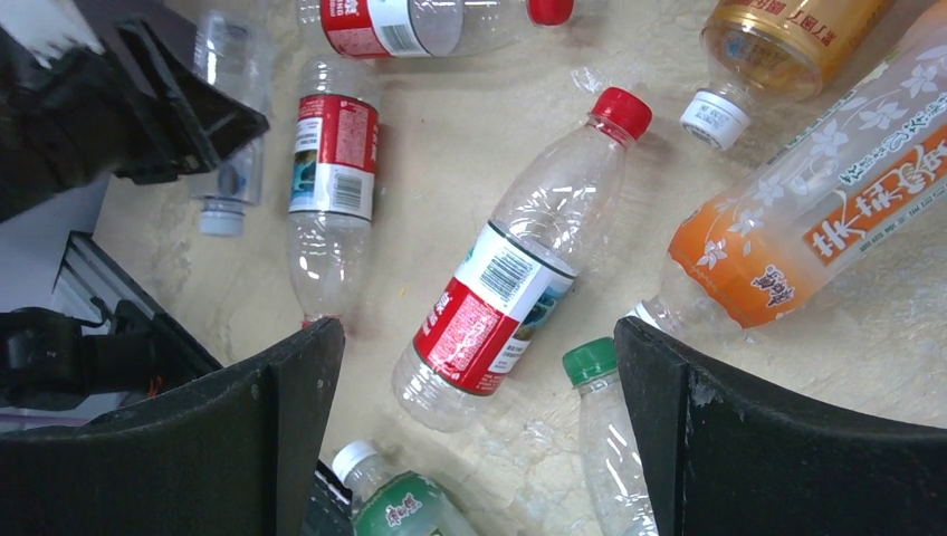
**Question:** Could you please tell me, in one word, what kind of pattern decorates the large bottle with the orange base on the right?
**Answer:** Floral

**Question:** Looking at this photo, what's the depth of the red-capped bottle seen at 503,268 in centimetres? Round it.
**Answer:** Approximately 27 cm

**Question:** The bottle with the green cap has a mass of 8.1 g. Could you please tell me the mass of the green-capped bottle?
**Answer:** The green-capped bottle has a mass of 8.1 g.

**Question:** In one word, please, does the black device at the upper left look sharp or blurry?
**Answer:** Blurry

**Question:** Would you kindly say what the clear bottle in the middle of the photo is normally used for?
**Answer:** Holding drinks

